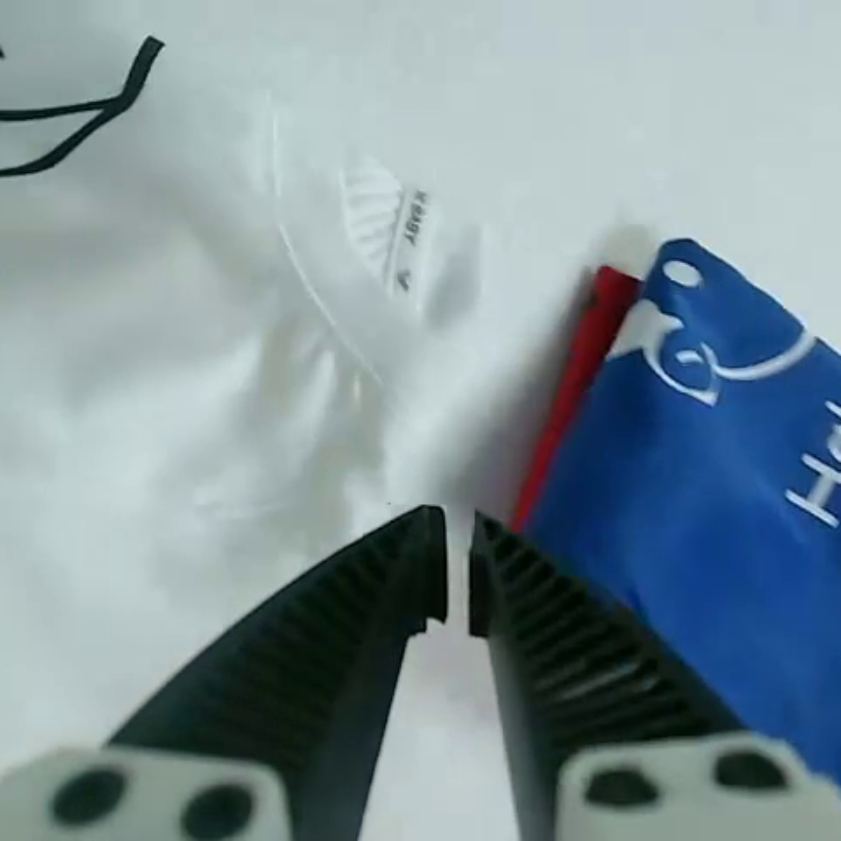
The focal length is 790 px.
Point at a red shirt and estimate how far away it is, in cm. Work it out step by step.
Pixel: (573, 395)
Edge pixels: (530, 517), (620, 271)
Span in the image = √((620 - 530)² + (517 - 271)²) = 262 px
True span ≈ 9.1 cm
Depth = focal length · true span / span in the image = 790 · 9.1 / 262 = 27.4 cm
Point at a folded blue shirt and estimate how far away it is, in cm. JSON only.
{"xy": [791, 524], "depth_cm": 25.4}
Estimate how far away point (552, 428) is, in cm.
25.9
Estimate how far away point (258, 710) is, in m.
0.087
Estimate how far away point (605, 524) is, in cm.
23.3
